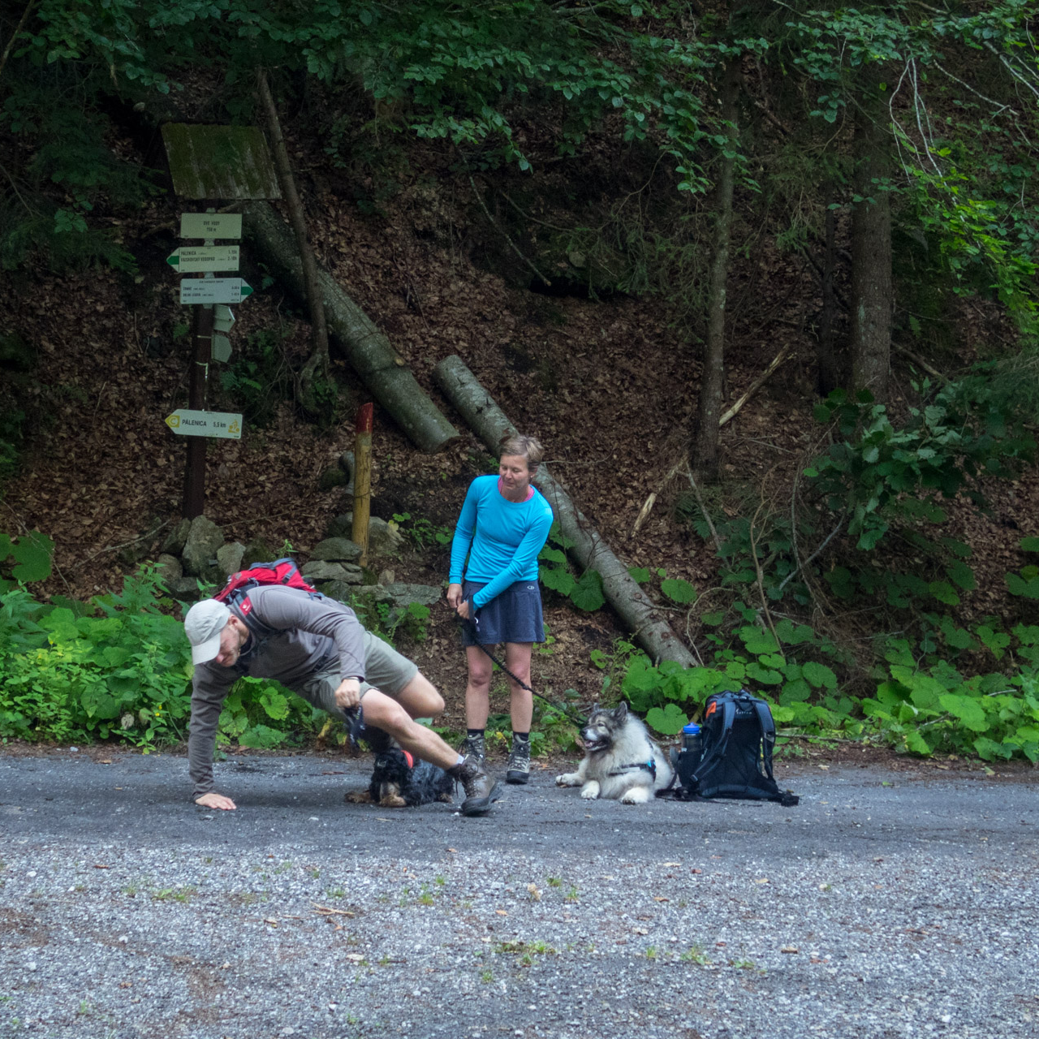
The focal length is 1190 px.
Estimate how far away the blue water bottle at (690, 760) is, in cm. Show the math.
Opposite edges: (694, 722), (686, 790)
Actual size ≈ 38.4 cm
Size in pixels = √((694 - 686)² + (790 - 722)²) = 68 px
Depth = focal length · actual size / size in pixels = 1190 · 38.4 / 68 = 672.0 cm
